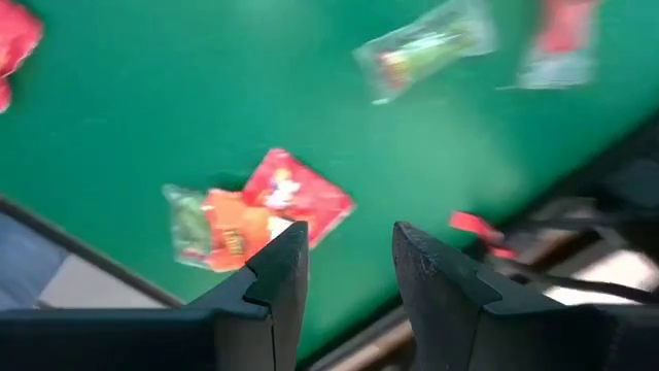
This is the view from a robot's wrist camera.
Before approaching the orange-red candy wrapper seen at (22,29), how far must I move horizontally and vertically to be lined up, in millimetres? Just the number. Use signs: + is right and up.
[-215, 74]
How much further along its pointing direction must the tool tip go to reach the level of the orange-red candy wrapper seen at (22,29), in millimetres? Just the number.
149
